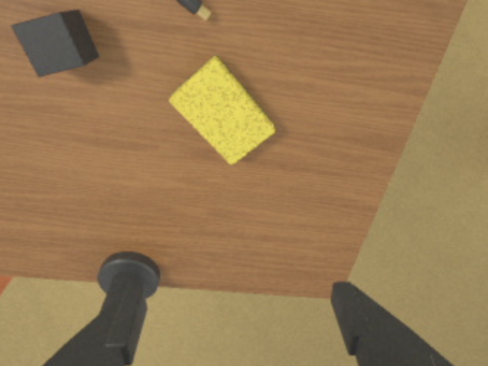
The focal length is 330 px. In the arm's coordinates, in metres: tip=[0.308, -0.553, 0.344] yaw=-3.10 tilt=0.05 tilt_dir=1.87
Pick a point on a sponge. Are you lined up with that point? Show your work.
Sponge: pixel (222, 110)
Spot straight below the gripper: (231, 100)
Gap right in the picture ≈ -0.009 m
Gap up in the picture ≈ -0.012 m
Picture right, in the arm's axes = (cos(yaw), sin(yaw)) = (cos(-3.10), sin(-3.10)) = (-0.999, -0.042)
Picture up, in the arm's axes = (-sin(yaw), cos(yaw)) = (0.042, -0.999)
Move = gap right × picture right + gap up × picture up = -0.009 × (-0.999, -0.042) + (-0.012) × (0.042, -0.999) = (0.008, 0.012) m
Goal = tip + move = (0.308, -0.553) + (0.008, 0.012) = (0.316, -0.541) m
Length of the move = √(0.008² + 0.012²) = 0.014 m
Lined up (within 0.02 m)? 0.014 < 0.02, so yes
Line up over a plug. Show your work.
Plug: pixel (191, 2)
Spot straight below the gripper: (231, 100)
Gap right in the picture ≈ -0.034 m
Gap up in the picture ≈ 0.094 m
Picture right, in the arm's axes = (cos(yaw), sin(yaw)) = (cos(-3.10), sin(-3.10)) = (-0.999, -0.042)
Picture up, in the arm's axes = (-sin(yaw), cos(yaw)) = (0.042, -0.999)
Move = gap right × picture right + gap up × picture up = -0.034 × (-0.999, -0.042) + 0.094 × (0.042, -0.999) = (0.038, -0.092) m
Goal = tip + move = (0.308, -0.553) + (0.038, -0.092) = (0.346, -0.645) m
Length of the move = √(0.038² + (-0.092)²) = 0.100 m
Lined up before moving (within 0.02 m)? 0.100 ≥ 0.02, so no
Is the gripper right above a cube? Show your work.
Cube: pixel (56, 41)
Spot straight below the gripper: (231, 100)
Gap right in the picture ≈ -0.157 m
Gap up in the picture ≈ 0.065 m
Picture right, in the arm's axes = (cos(yaw), sin(yaw)) = (cos(-3.10), sin(-3.10)) = (-0.999, -0.042)
Picture up, in the arm's axes = (-sin(yaw), cos(yaw)) = (0.042, -0.999)
Move = gap right × picture right + gap up × picture up = -0.157 × (-0.999, -0.042) + 0.065 × (0.042, -0.999) = (0.160, -0.058) m
Goal = tip + move = (0.308, -0.553) + (0.160, -0.058) = (0.468, -0.611) m
Length of the move = √(0.160² + (-0.058)²) = 0.170 m
Lined up (within 0.02 m)? 0.170 ≥ 0.02, so no
